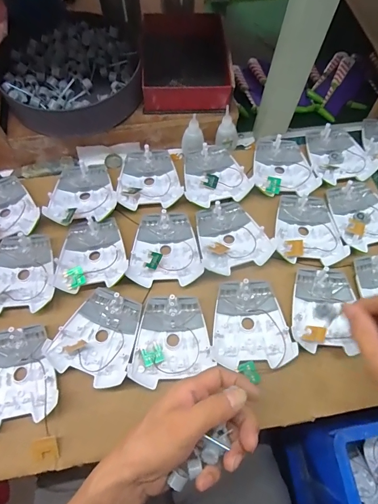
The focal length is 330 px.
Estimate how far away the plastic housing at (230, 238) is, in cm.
45.8
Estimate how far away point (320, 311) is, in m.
0.414
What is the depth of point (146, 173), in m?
0.498
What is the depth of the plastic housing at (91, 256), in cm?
44.8
